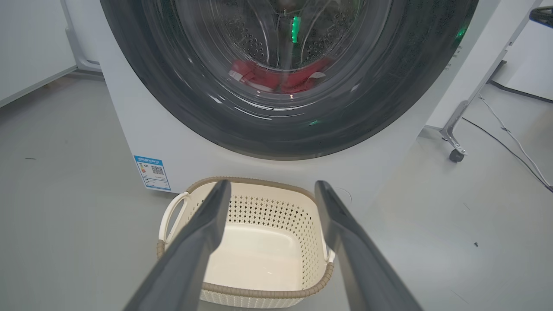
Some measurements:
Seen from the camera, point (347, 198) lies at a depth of 48.5 centimeters.
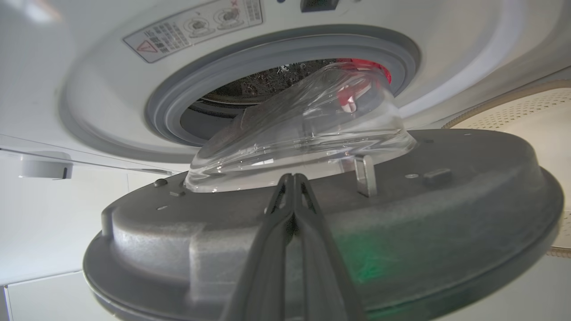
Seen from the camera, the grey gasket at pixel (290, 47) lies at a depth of 13.9 centimeters.
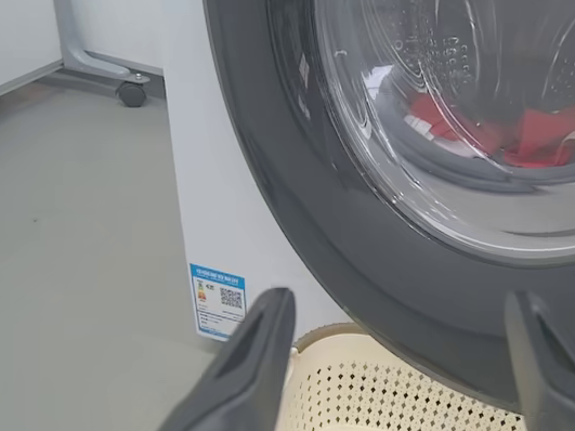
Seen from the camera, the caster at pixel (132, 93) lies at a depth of 120.5 centimeters.
